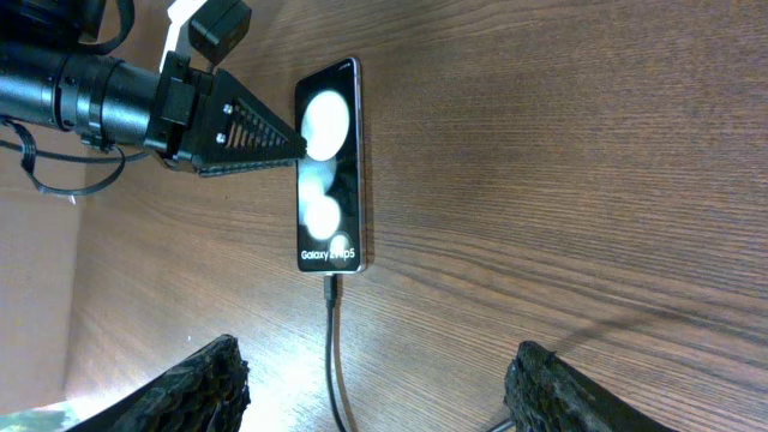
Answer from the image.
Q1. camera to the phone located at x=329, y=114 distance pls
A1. It's roughly 12.4 in from the lens.

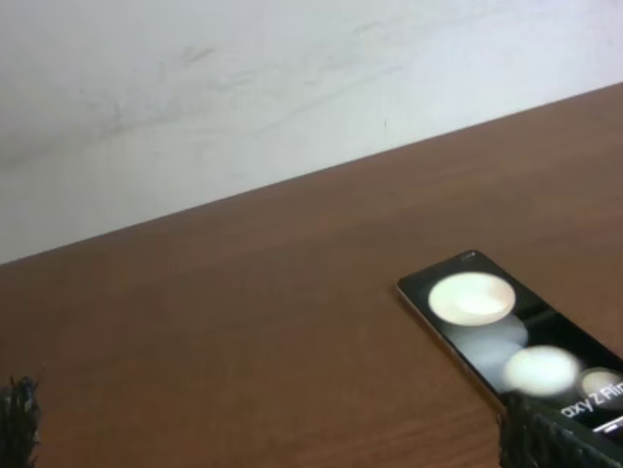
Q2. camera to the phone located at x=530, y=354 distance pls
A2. It's roughly 11.7 in from the lens.

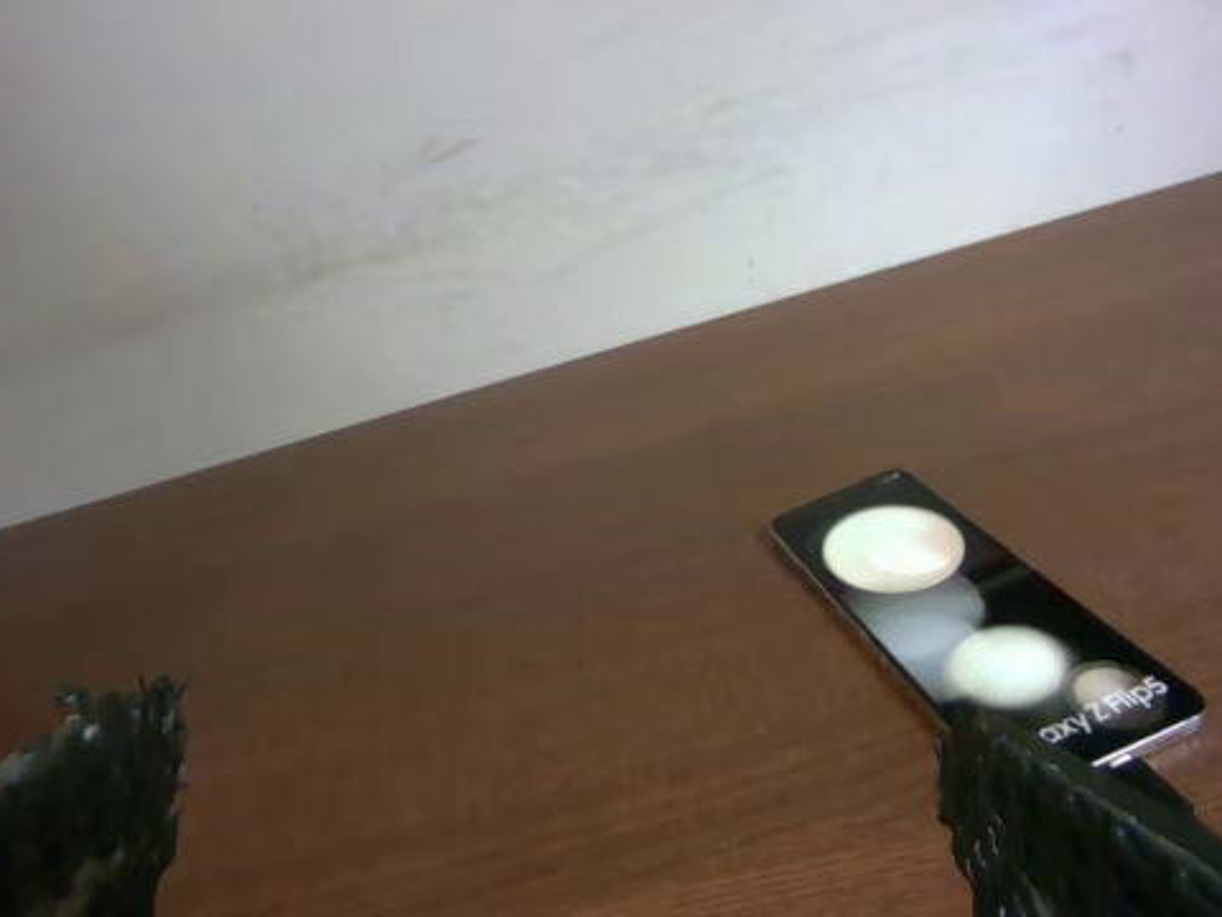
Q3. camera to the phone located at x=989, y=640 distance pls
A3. It's roughly 11.7 in from the lens.

